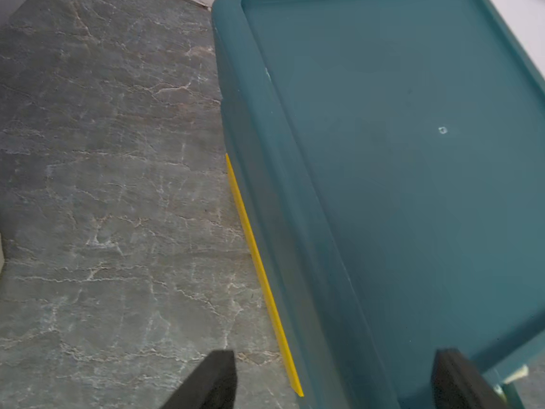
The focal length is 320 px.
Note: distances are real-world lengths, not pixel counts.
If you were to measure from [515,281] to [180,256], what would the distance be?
0.294m

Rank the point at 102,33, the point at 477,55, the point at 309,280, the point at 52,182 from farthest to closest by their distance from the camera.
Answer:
the point at 102,33
the point at 52,182
the point at 477,55
the point at 309,280

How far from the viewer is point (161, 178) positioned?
1.219ft

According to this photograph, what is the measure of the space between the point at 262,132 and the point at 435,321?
0.338 ft

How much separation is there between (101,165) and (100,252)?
8.8 cm

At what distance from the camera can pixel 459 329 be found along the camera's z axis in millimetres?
120

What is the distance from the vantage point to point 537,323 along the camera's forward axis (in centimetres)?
12.3

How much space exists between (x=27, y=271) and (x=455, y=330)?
35.8 centimetres

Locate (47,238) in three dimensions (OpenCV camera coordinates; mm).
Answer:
(-206, 28, 344)

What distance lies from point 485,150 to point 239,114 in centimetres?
13.1

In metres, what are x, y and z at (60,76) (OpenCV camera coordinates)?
(-0.235, -0.138, 0.403)

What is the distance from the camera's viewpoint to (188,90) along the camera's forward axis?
1.351 feet

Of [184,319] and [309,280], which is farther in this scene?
[184,319]

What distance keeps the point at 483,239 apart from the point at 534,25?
0.378 meters

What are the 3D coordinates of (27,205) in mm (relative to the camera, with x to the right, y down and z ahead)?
(-229, -1, 353)

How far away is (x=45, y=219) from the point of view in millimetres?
349

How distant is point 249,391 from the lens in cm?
31.0

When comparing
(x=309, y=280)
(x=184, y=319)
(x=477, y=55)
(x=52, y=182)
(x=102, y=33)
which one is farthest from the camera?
(x=102, y=33)

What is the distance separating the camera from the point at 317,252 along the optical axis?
126mm

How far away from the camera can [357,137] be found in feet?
0.481

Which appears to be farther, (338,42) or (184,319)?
(184,319)

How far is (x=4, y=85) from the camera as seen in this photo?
393mm
